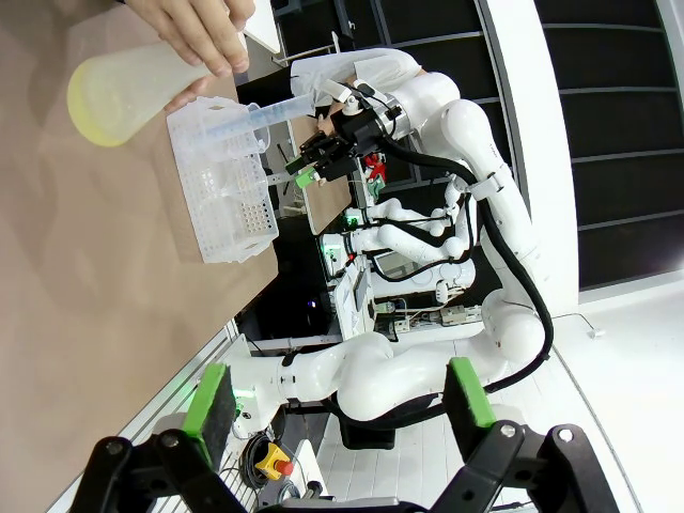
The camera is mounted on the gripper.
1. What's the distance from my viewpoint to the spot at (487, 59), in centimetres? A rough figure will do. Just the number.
412
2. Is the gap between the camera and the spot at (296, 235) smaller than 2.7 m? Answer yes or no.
yes
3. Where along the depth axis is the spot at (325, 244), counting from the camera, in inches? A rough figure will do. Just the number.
76
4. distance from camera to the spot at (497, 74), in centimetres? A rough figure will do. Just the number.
405
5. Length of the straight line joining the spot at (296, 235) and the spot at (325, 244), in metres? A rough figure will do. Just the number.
0.27
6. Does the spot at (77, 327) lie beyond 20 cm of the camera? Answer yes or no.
yes
